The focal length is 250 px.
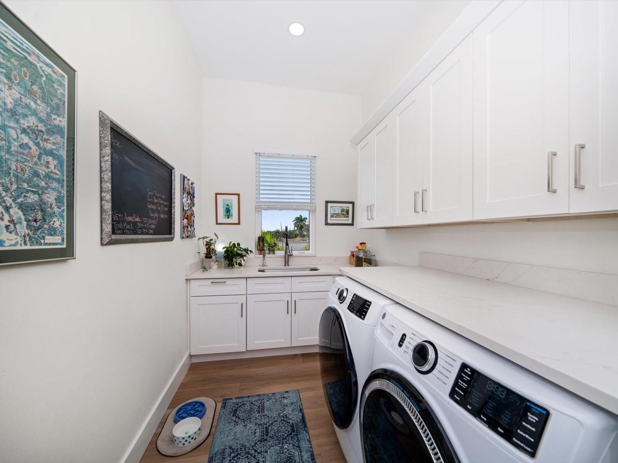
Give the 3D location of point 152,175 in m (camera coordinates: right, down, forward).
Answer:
(-1.00, -0.36, 1.61)

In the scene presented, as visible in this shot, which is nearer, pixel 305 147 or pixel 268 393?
pixel 268 393

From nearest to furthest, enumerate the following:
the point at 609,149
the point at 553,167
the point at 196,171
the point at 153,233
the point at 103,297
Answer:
1. the point at 609,149
2. the point at 553,167
3. the point at 103,297
4. the point at 153,233
5. the point at 196,171

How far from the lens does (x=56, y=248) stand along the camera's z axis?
83 cm

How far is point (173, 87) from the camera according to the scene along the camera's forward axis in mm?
1985

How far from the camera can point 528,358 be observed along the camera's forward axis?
1.63 feet

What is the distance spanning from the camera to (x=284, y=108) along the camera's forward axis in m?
3.05

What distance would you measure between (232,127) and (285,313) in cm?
223

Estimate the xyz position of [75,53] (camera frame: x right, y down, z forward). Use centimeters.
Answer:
(-88, -67, 95)

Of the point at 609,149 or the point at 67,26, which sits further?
the point at 67,26

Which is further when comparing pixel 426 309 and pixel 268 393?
pixel 268 393

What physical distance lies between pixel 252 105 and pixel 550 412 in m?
3.34

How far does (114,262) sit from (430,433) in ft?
4.65

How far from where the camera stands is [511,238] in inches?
49.1

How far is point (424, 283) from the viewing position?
4.20 ft

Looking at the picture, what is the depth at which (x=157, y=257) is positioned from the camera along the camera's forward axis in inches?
67.4

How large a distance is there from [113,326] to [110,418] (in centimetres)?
41

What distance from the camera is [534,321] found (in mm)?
715

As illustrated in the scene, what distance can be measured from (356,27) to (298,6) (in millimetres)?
546

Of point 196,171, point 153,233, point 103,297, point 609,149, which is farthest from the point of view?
point 196,171

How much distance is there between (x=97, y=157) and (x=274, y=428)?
71.8 inches

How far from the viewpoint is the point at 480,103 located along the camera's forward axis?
1.05m

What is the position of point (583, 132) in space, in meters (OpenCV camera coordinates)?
(0.82, -0.30, 0.71)
